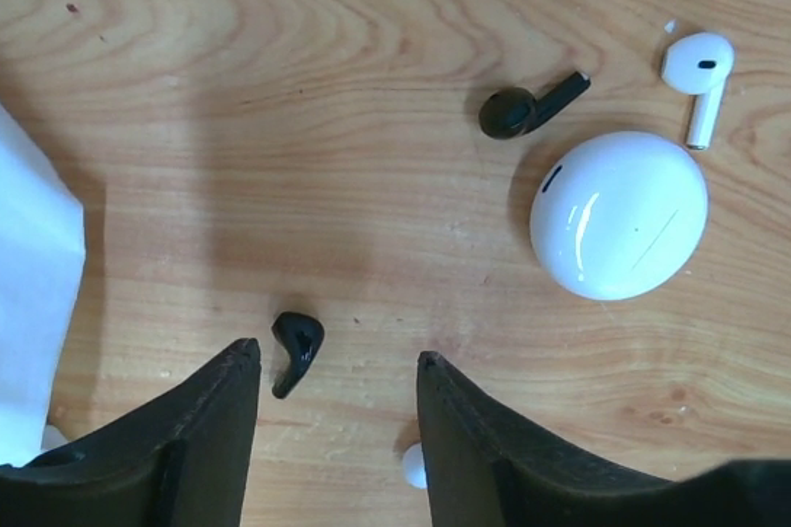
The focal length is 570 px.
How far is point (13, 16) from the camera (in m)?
0.143
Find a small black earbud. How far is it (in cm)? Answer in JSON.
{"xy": [512, 112], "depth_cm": 14.9}
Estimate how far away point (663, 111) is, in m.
0.165
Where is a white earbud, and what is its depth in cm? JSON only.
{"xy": [700, 60], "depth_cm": 15.1}
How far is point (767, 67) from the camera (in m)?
0.162
